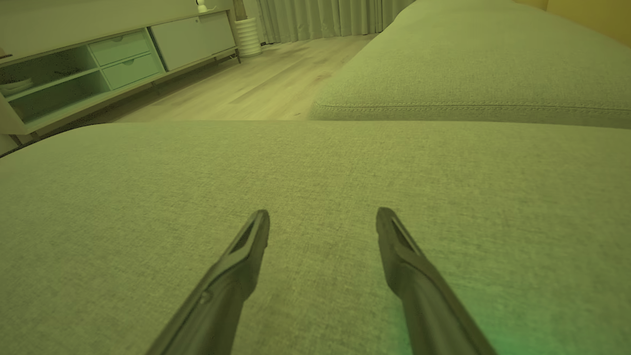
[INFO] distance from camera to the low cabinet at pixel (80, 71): 165 cm
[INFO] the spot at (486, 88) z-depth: 36 cm
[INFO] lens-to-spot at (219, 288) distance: 7 cm
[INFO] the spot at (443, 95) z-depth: 37 cm
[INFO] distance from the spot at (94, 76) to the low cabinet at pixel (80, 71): 7 cm
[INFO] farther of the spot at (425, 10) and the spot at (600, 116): The spot at (425, 10)
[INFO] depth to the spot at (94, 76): 171 cm
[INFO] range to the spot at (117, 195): 19 cm
